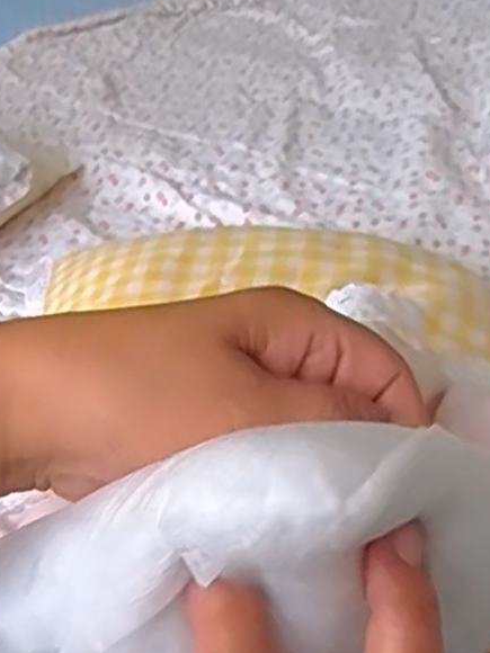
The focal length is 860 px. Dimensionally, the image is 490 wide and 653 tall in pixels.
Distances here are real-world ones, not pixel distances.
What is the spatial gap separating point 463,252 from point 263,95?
33.6 cm

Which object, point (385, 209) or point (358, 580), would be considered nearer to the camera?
point (358, 580)

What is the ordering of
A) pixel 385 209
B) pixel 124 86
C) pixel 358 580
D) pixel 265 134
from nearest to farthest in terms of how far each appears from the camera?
pixel 358 580 < pixel 385 209 < pixel 265 134 < pixel 124 86

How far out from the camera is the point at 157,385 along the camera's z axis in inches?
8.76

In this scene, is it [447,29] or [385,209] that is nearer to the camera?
[385,209]

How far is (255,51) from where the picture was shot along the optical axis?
3.577ft

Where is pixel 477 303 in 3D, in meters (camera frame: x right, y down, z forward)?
(0.145, -0.012, 0.567)

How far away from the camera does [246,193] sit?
0.803 metres

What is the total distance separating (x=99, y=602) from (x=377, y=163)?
695 mm

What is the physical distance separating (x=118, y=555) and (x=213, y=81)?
34.63 inches

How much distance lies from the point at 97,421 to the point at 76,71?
88.9 centimetres

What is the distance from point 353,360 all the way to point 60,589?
0.105 meters

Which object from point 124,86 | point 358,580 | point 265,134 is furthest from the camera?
point 124,86

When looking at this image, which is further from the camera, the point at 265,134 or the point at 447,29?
the point at 447,29

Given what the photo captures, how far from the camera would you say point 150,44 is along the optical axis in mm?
1108

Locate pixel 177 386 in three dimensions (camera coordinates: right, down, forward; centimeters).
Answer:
(-1.8, 1.6, 22.2)

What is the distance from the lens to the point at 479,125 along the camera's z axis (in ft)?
2.990

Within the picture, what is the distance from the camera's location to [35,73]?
103.3cm

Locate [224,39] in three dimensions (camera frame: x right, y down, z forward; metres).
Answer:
(-0.030, -0.355, 1.129)

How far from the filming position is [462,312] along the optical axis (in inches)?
21.15

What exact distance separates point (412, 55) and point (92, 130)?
382 millimetres

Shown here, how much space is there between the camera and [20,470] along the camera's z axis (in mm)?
236

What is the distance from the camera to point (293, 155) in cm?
85.4
